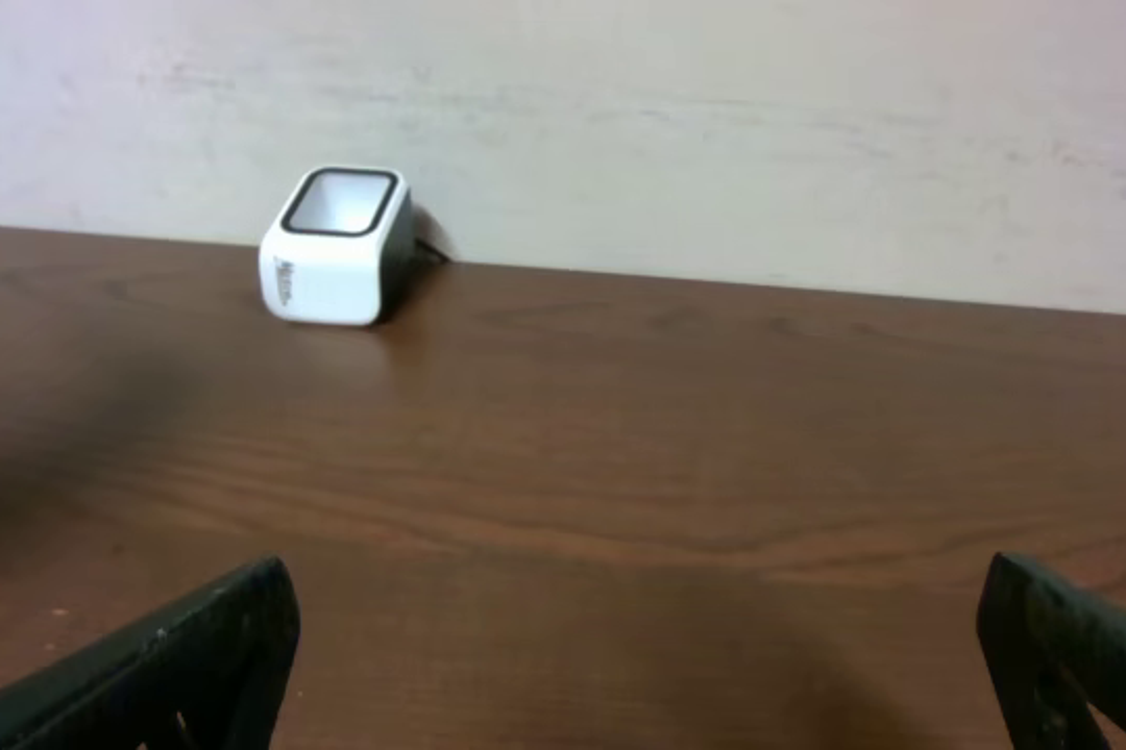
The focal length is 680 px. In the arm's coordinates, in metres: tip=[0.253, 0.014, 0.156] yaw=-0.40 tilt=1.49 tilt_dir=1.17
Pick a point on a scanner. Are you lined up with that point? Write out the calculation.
Scanner: pixel (343, 246)
Spot straight below the gripper: below the picture
Gap right in the picture ≈ -0.201 m
Gap up in the picture ≈ 0.384 m
Picture right, in the arm's axes = (cos(yaw), sin(yaw)) = (cos(-0.40), sin(-0.40)) = (0.921, -0.389)
Picture up, in the arm's axes = (-sin(yaw), cos(yaw)) = (0.389, 0.921)
Move = gap right · picture right + gap up · picture up = -0.201 · (0.921, -0.389) + 0.384 · (0.389, 0.921) = (-0.036, 0.432) m
Goal = tip + move = (0.253, 0.014) + (-0.036, 0.432) = (0.217, 0.446) m
Length of the move = √((-0.036)² + 0.432²) = 0.433 m
Lined up (within 0.02 m)? 0.433 ≥ 0.02, so no
